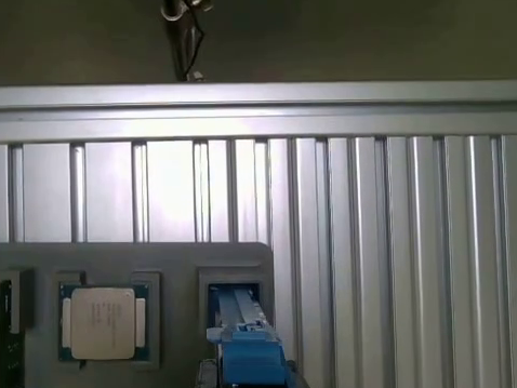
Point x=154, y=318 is 18 mm above the table.
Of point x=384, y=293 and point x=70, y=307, point x=70, y=307 is higher.
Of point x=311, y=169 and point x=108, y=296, point x=108, y=296 is higher.
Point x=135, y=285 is 19 mm above the table.
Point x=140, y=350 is 19 mm above the table.
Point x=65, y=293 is 19 mm above the table.
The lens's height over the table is 279 mm.
